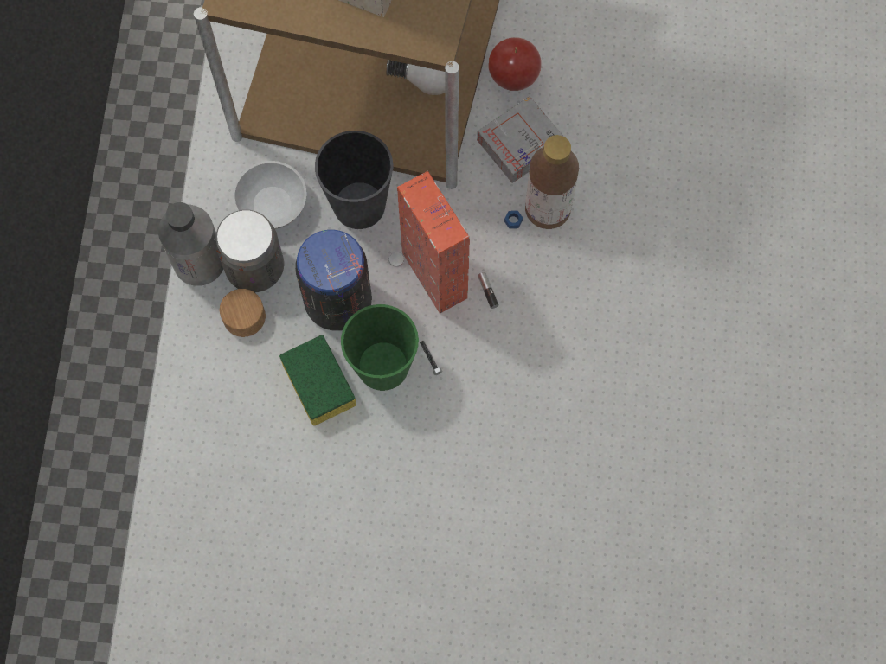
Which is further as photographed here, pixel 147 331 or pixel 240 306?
pixel 147 331

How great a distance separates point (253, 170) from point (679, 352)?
1.809ft

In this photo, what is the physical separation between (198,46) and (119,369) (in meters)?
0.61

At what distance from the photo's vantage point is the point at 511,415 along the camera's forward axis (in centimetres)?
174.4

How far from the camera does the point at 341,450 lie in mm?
1731

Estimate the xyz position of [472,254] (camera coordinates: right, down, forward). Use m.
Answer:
(0.036, -0.093, 1.808)

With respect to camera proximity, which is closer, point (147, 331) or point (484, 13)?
point (484, 13)

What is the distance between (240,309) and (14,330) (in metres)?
0.65

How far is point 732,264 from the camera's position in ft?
5.92

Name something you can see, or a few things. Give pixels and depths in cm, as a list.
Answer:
- battery (488, 290): 178.2 cm
- sponge (317, 379): 172.4 cm

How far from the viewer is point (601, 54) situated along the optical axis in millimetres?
1894

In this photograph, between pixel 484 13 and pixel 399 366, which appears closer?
pixel 399 366

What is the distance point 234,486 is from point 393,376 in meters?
0.23

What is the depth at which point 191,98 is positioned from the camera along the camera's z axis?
2.67 meters

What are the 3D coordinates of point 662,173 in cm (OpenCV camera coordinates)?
(26.7, -19.3, 184.2)

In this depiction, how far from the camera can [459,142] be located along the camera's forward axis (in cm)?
184.2

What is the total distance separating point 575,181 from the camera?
5.652 feet

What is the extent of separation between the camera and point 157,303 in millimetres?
2544
